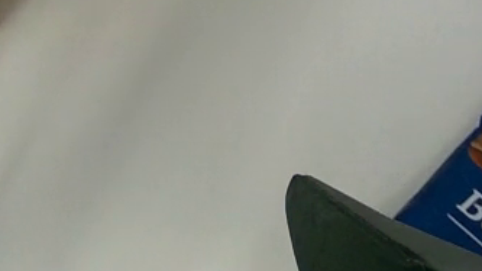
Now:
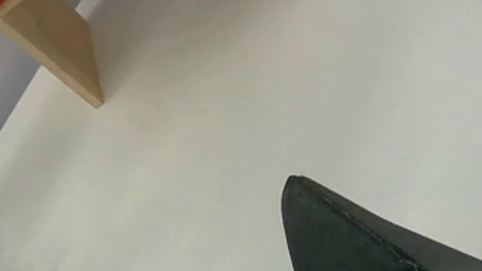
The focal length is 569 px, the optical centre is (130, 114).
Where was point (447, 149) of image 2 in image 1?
[388, 100]
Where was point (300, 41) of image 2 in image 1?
out of view
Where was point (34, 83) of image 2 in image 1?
out of view
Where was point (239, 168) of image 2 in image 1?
[160, 113]
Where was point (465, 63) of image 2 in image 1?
[407, 3]
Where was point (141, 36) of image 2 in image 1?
out of view
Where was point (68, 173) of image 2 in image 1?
out of view
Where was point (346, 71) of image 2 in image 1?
[279, 5]
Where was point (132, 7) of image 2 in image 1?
out of view
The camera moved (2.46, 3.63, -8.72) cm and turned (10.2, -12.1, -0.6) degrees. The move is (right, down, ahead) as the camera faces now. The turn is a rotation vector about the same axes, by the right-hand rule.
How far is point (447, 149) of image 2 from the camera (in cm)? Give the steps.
Same point in image 1: (388, 100)
Lens distortion: small
Without the rotation = (388, 100) rotated by (-10.2, 12.1, 0.6) degrees = (555, 211)
Disparity in x = 555 − 447 = 108 px
Pixels from centre = 555 − 130 = 425 px
Depth = (focal length × move right − pixels from centre × move ahead) / disparity = (569 × 2.46 − 425 × (-8.72)) / 108 = (1399.74 − (-3706)) / 108 = 5105.74 / 108 = 47.3 cm
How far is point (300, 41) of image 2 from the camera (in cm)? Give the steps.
Same point in image 1: out of view, so can't triangulate
Depth ≈ 63.7 cm
